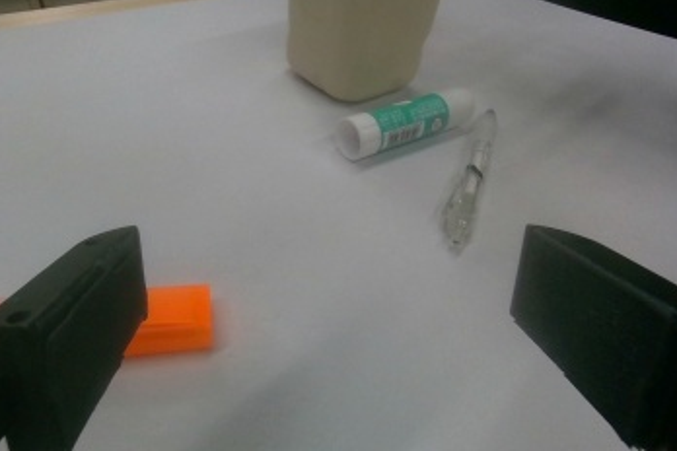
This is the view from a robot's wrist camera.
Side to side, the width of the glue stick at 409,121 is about 1 inch.
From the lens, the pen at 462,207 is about 9 inches away.
